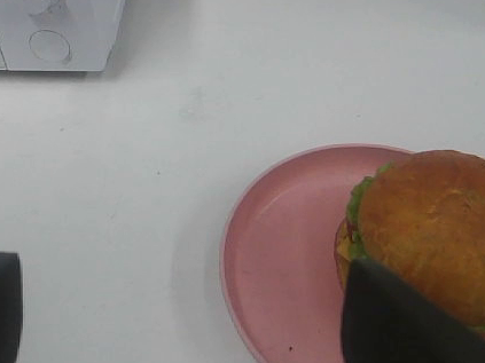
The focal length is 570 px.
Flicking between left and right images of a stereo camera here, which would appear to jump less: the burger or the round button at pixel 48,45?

the round button

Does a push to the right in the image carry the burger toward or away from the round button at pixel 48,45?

away from

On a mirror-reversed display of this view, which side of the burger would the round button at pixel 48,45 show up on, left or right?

right

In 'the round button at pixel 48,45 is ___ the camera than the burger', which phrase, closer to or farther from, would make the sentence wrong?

closer to

